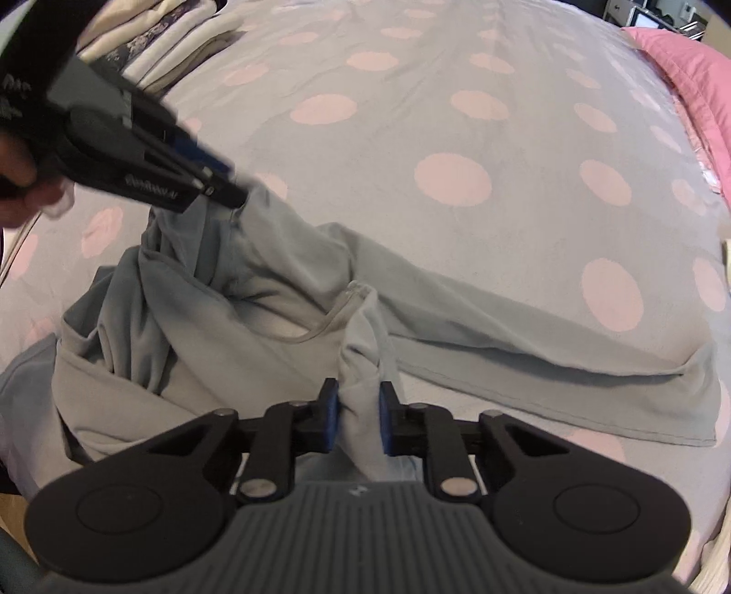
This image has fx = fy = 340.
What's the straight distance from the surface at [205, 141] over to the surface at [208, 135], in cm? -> 1.1 cm
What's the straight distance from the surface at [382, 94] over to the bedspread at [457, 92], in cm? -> 9.4 cm
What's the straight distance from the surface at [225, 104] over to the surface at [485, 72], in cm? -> 35.7 cm
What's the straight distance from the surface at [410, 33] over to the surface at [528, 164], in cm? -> 36.4 cm
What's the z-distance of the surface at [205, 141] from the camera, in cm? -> 32.4 cm
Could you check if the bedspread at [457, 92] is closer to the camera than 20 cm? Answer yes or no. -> No
